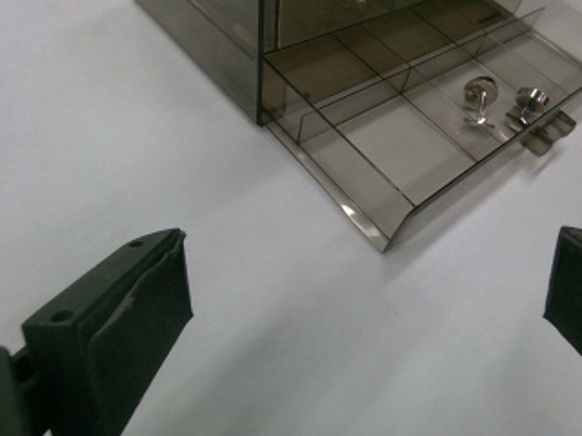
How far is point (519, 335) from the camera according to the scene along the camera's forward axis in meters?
0.146

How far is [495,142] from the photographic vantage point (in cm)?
20.4

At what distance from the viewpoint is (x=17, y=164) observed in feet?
0.556

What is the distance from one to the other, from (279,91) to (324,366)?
0.373ft

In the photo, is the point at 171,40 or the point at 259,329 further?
the point at 171,40

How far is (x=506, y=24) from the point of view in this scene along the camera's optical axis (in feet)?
0.889

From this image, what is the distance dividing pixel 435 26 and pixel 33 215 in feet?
0.836

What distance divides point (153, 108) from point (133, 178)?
0.043 meters

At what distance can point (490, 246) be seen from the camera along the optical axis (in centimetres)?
16.8

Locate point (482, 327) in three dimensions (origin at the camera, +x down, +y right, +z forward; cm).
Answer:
(4.3, 7.5, 14.7)

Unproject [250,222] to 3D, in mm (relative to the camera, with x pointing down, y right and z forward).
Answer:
(2, -16, 164)

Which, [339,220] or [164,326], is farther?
[339,220]

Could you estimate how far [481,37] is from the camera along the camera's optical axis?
257mm

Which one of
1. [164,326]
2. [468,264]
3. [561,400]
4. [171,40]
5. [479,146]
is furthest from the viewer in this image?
[171,40]

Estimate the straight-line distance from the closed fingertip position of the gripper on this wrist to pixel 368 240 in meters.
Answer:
0.053

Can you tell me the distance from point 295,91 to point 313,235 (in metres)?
0.060

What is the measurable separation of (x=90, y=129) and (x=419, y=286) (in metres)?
0.157

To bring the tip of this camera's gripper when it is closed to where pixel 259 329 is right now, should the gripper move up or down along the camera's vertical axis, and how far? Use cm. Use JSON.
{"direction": "down", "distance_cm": 3.2}

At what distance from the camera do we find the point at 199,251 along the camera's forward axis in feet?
0.508

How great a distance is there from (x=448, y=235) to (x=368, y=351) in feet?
0.214

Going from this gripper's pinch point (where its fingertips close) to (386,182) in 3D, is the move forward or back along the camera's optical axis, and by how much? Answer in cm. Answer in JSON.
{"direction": "forward", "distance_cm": 3.2}

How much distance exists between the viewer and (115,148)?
0.178 metres

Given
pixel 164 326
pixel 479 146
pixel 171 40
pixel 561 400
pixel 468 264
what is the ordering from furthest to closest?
pixel 171 40 > pixel 479 146 > pixel 468 264 > pixel 561 400 > pixel 164 326

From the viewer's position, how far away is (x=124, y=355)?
0.067m

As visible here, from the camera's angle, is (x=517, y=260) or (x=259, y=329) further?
(x=517, y=260)

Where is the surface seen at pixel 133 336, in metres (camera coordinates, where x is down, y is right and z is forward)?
(0.020, -0.026, 0.069)

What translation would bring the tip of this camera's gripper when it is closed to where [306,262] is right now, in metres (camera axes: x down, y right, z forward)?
(0.010, -0.014, 0.044)
